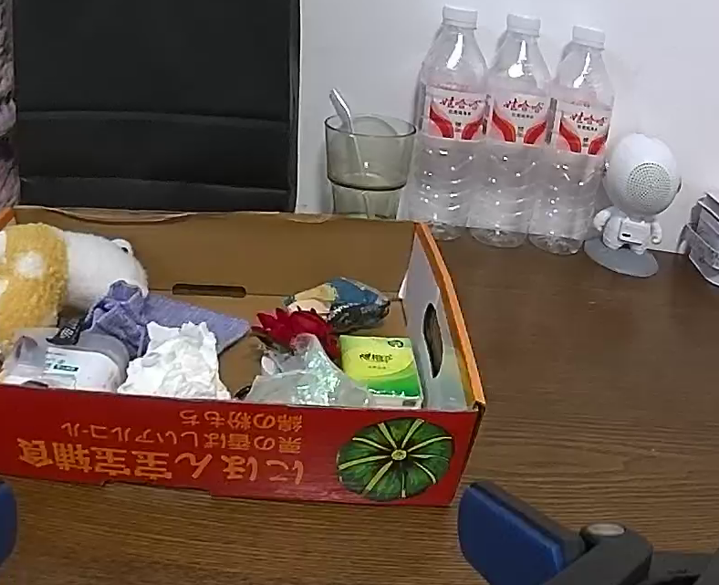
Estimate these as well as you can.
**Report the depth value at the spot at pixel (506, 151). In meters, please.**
From the viewpoint of this photo, the spot at pixel (506, 151) is 0.632 meters away.

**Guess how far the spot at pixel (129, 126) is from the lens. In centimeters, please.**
From where the picture was taken, the spot at pixel (129, 126) is about 55.8 centimeters away.

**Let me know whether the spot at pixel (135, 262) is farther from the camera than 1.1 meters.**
No.

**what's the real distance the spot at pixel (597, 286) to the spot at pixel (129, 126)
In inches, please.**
In the real scene, the spot at pixel (597, 286) and the spot at pixel (129, 126) are separated by 17.9 inches, point to point.

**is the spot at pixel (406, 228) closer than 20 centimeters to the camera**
No.

